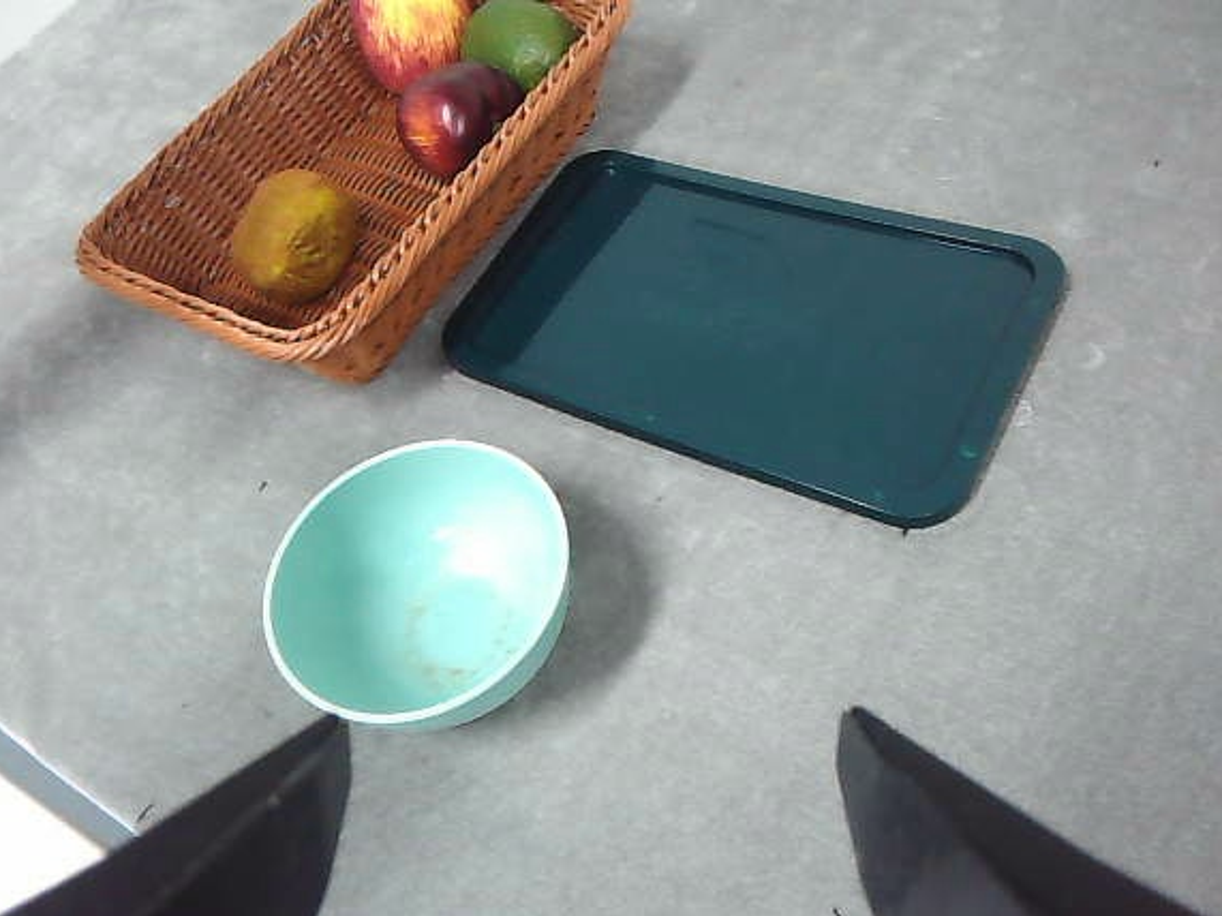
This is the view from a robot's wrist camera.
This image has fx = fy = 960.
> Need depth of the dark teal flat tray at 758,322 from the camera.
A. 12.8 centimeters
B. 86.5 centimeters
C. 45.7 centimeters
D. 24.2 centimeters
C. 45.7 centimeters
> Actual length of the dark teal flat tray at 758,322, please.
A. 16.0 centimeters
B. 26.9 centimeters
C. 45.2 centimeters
B. 26.9 centimeters
